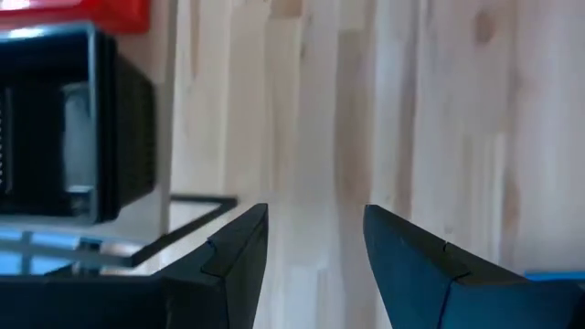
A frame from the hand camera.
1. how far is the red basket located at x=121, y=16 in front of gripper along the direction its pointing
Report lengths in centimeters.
13 cm
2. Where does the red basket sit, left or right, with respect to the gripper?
left
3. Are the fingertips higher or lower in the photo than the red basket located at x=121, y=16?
lower
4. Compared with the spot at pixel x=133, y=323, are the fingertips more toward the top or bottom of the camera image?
top
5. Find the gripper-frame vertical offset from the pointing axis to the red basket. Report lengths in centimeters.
up by 8 cm
